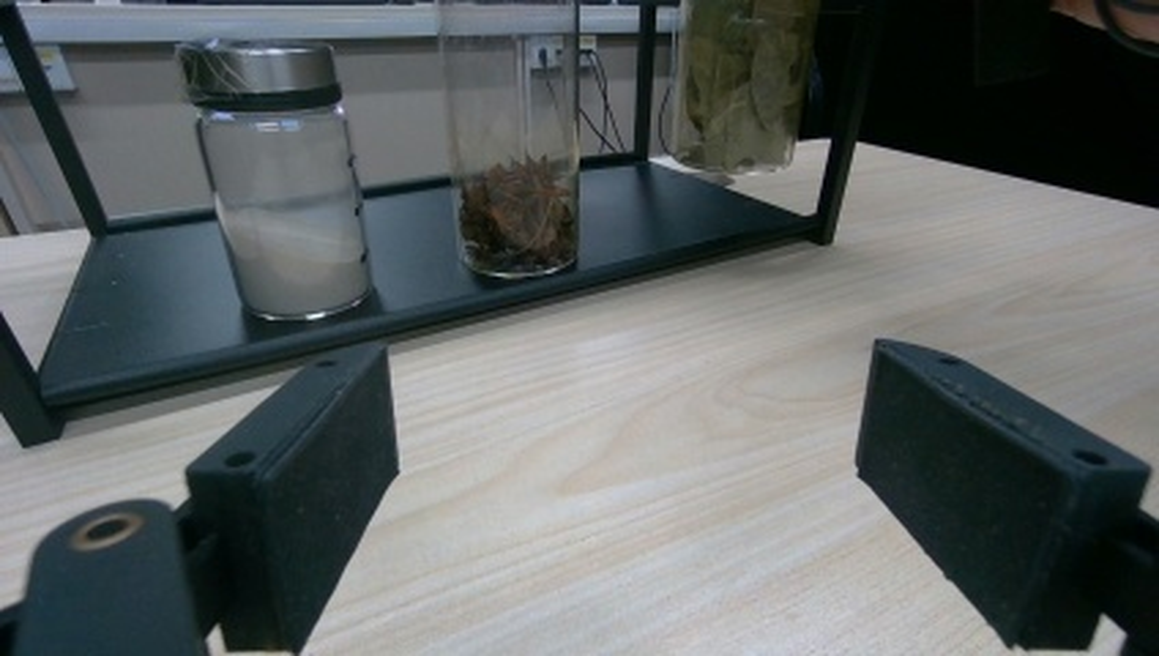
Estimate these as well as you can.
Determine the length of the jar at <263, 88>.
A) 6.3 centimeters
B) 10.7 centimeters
B)
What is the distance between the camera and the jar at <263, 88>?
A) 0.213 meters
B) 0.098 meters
A)
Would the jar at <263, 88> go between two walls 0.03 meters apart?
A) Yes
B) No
B)
